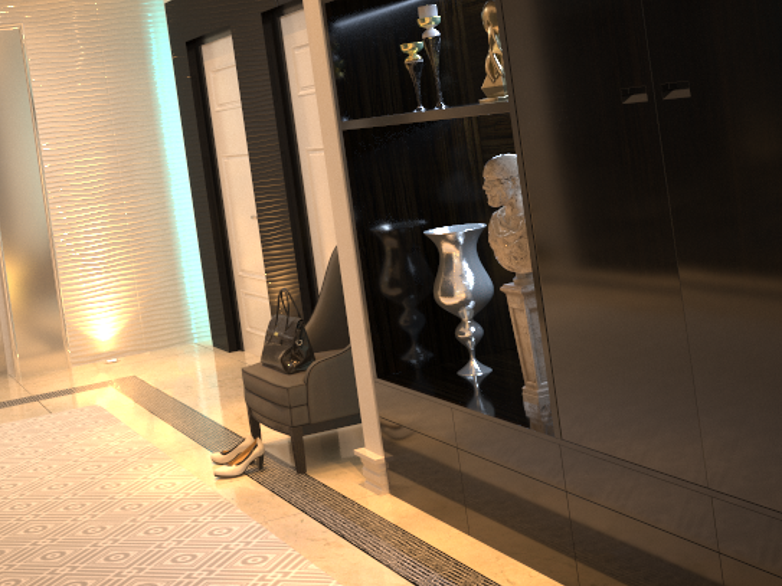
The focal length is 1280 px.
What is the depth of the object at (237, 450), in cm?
552.8
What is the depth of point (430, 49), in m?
4.369
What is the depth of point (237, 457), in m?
5.294
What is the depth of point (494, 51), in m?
3.961
